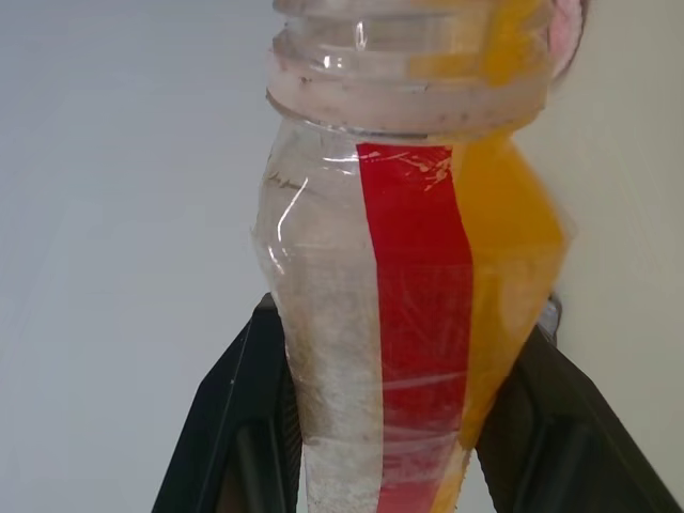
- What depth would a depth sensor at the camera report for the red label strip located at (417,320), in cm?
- 5.9 cm
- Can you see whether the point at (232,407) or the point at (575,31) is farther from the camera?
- The point at (575,31)
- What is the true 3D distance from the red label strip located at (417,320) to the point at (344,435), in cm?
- 2.6 cm
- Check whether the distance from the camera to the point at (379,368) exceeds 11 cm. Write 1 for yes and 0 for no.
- 0
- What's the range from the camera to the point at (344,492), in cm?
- 8.1 cm
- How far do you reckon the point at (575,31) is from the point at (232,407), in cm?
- 46.0 cm
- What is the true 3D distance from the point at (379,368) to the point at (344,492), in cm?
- 3.5 cm
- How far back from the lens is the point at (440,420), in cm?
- 6.6 cm
